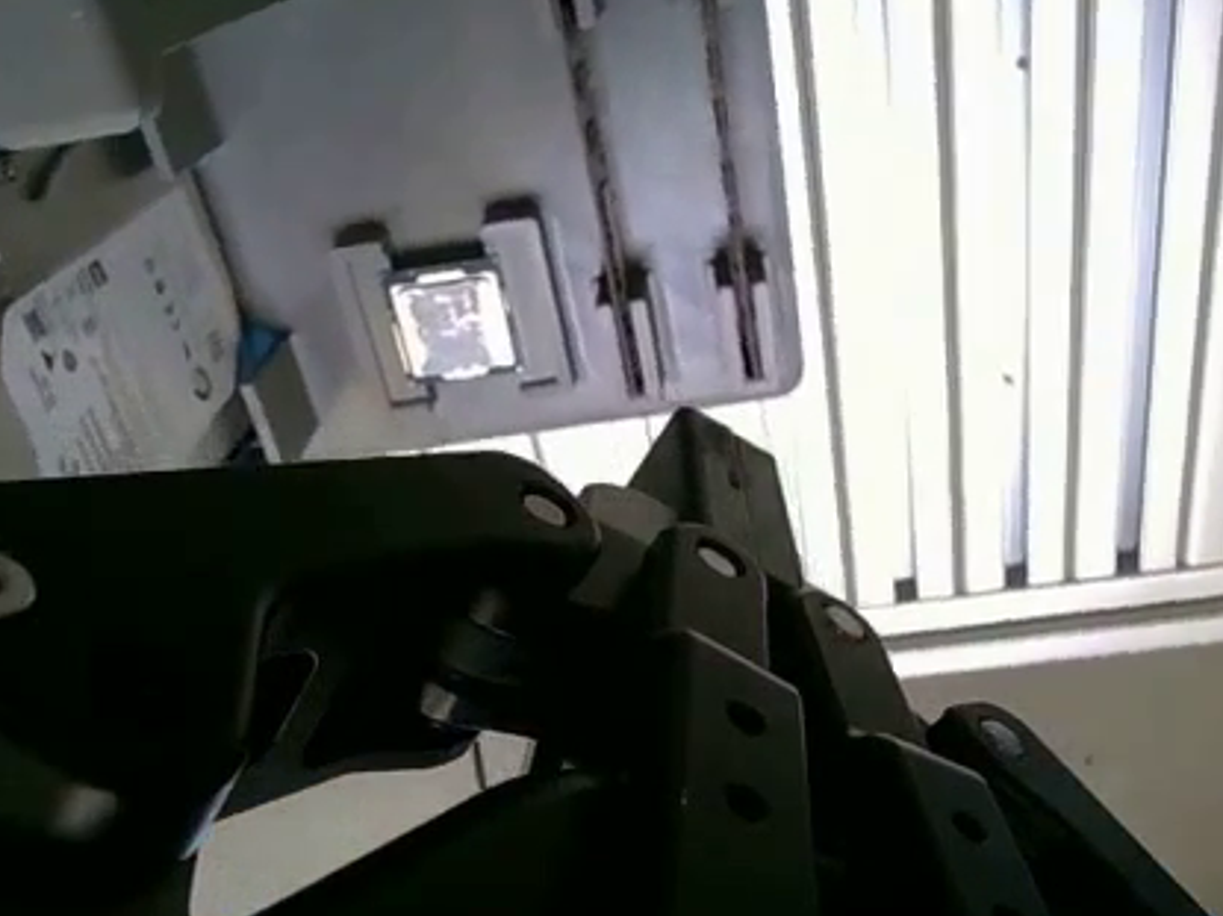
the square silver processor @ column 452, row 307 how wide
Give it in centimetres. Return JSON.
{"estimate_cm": 3.6}

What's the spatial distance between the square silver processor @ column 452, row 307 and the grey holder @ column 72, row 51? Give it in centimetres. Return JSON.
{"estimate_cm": 16.1}

